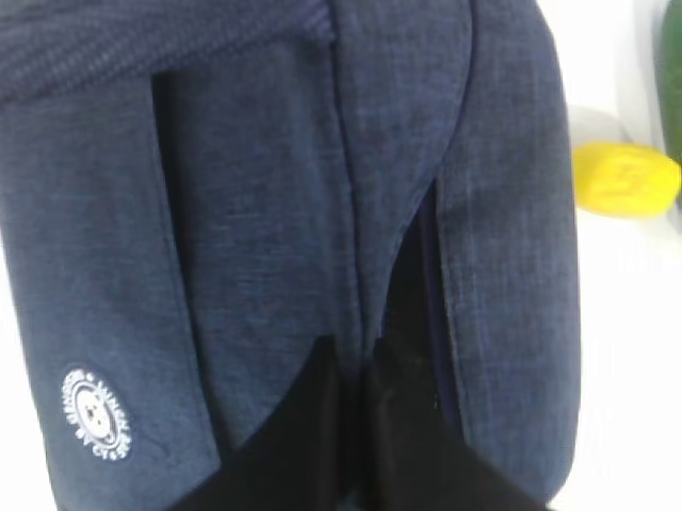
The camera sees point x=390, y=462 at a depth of 7 cm.
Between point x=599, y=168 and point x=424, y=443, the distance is 22 cm.
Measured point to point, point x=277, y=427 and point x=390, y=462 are 2 cm apart.
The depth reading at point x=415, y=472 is 7 cm.
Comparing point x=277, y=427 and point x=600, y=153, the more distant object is point x=600, y=153.
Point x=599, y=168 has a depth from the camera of 25 cm.
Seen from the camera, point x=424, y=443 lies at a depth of 8 cm.
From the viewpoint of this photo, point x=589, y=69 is 26 cm away.
